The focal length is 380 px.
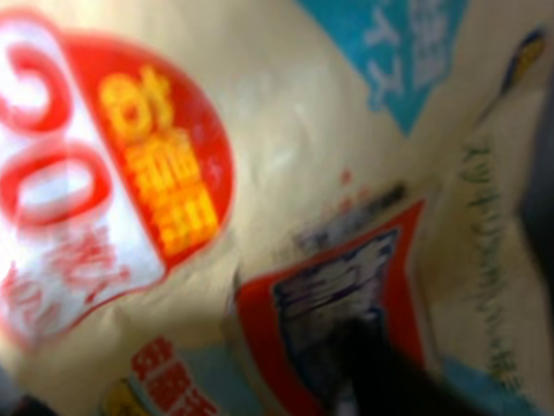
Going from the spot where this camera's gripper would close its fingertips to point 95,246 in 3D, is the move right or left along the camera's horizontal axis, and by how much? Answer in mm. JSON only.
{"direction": "left", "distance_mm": 26}

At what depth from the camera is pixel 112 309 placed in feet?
0.235

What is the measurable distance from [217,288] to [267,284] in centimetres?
1.0

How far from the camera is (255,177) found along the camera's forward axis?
0.244 ft

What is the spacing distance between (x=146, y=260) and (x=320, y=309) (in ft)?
0.123

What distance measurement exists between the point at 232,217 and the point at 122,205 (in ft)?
0.070

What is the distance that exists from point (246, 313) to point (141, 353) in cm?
2.7

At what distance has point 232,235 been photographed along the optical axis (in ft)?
0.247

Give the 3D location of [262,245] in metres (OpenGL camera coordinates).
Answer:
(-0.003, -0.008, -0.076)

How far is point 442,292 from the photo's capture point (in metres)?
0.094

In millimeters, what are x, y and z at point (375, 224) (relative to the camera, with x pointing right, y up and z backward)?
(21, -4, -82)

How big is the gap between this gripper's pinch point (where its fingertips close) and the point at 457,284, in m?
0.055

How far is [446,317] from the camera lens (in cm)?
9.4

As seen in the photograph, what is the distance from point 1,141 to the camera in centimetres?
6.5

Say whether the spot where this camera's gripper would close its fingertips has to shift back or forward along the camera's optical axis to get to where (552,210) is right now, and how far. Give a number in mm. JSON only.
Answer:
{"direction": "forward", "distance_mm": 21}

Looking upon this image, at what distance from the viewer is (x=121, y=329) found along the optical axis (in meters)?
0.072

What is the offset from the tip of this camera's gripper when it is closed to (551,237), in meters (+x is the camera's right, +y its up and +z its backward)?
(0.090, 0.025, -0.022)

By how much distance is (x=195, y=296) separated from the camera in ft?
0.244

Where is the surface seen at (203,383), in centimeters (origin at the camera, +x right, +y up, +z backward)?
(-1.5, -3.6, -7.6)

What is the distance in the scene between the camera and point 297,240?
77 mm

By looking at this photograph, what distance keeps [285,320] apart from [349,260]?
0.018 meters
